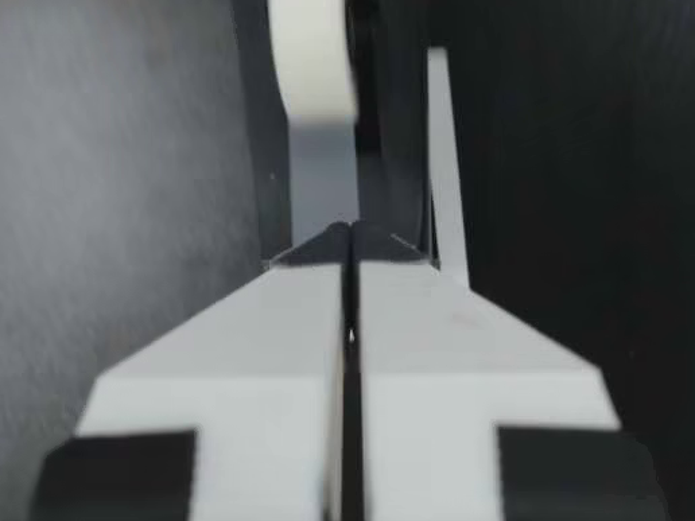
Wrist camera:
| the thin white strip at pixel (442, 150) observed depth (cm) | 28.8 |
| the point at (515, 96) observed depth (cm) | 28.8 |
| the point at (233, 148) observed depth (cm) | 29.8 |
